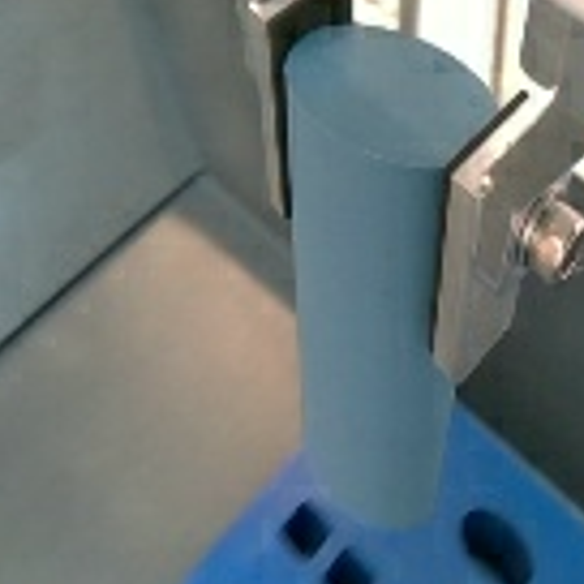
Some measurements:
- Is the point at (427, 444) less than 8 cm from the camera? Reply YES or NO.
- NO.
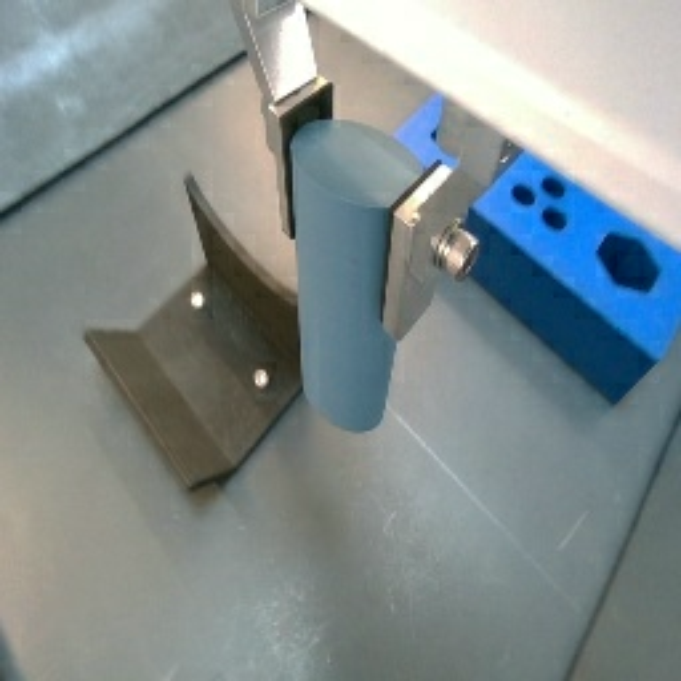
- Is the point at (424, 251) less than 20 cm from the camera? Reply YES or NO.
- YES.
